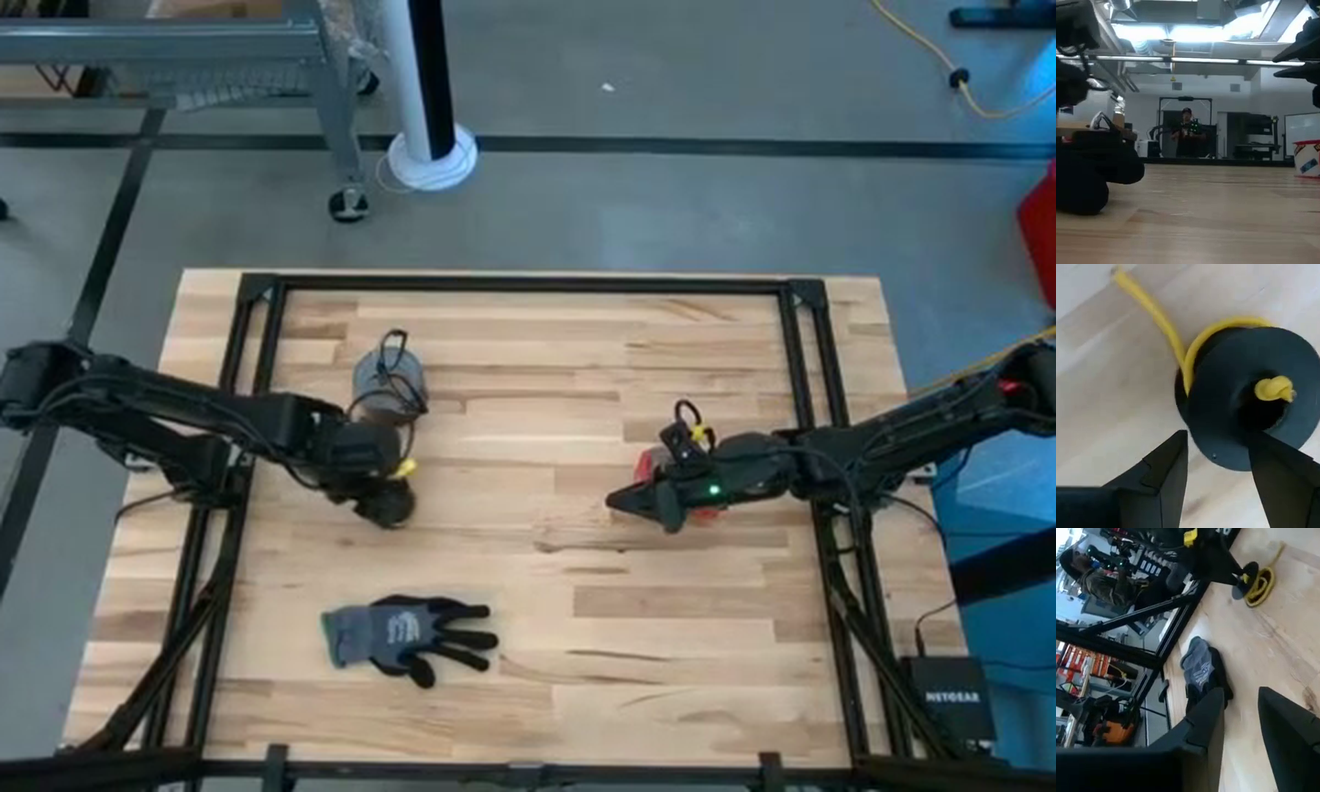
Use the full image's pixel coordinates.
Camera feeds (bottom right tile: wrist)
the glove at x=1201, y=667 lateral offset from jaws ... Left 4.3 cm.
